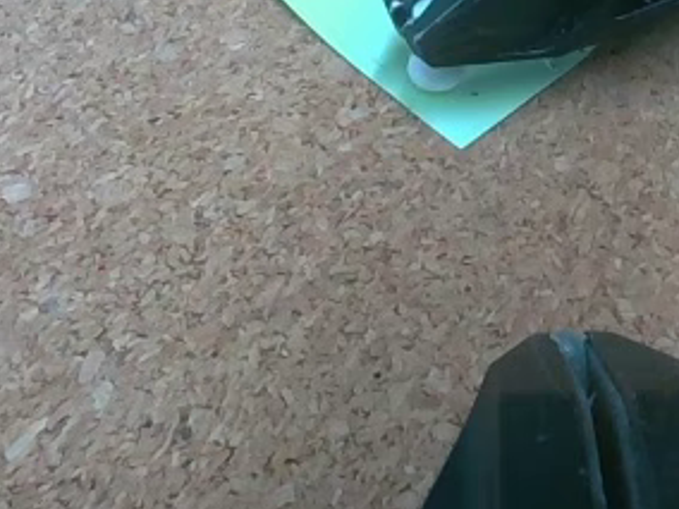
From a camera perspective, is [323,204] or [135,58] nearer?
[323,204]

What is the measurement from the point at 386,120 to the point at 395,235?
0.020m

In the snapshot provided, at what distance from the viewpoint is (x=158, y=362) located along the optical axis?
0.111m

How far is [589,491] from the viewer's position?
67mm

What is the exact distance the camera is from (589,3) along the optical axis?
0.387 ft

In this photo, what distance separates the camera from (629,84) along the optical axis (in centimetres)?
12.9

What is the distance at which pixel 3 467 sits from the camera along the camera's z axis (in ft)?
0.345

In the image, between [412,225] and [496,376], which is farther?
[412,225]

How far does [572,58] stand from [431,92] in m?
0.021

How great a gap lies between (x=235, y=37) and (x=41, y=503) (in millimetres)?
72

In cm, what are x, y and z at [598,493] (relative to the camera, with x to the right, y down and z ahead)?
(1.9, 1.8, 6.7)

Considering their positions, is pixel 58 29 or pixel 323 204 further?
pixel 58 29

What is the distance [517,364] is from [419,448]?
0.016 m

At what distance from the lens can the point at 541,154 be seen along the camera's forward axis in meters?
0.123

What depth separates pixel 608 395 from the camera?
8.0 centimetres

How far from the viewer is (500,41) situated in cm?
12.2

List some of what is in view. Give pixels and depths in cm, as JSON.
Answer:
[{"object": "whitish pushpin", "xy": [429, 70], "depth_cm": 12.9}]

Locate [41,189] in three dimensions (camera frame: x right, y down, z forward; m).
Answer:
(-0.037, -0.008, 0.128)
